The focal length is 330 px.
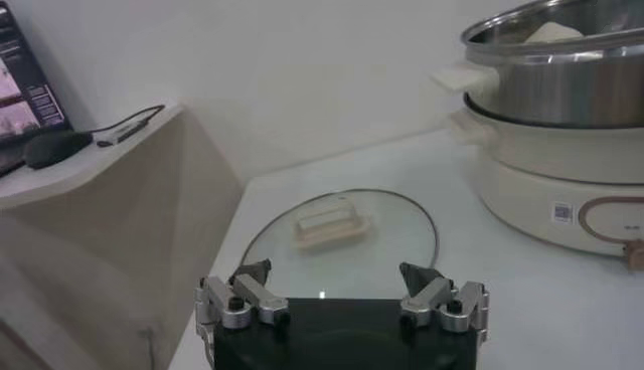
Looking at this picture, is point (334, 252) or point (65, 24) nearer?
point (334, 252)

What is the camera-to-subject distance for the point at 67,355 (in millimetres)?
916

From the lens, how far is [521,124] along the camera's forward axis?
313 millimetres

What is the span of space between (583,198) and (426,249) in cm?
17.0

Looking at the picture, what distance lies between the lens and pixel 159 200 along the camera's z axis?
80.5 cm

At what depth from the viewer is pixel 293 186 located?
0.664 meters

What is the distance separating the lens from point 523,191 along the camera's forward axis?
0.356m

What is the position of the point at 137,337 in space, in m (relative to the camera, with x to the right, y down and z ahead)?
(-0.595, 0.482, 1.048)

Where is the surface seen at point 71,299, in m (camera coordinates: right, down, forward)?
(-0.743, 0.332, 0.967)

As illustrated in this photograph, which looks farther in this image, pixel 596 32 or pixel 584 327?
pixel 596 32

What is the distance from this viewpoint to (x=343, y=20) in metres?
0.609

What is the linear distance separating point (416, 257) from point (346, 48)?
1.388 ft

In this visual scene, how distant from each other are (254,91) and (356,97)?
210 mm

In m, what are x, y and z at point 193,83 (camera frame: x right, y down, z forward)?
(-0.265, -0.209, 0.672)

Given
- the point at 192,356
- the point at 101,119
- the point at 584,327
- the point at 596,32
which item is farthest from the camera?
the point at 101,119

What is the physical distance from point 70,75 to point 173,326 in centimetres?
75.0

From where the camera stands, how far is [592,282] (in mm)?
319

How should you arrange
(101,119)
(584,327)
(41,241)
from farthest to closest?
(41,241), (101,119), (584,327)

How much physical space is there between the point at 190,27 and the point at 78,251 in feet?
2.222

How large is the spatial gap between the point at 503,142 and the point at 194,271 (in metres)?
0.835

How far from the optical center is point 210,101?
688mm

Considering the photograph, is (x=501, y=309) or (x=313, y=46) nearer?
(x=501, y=309)

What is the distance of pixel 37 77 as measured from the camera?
641mm
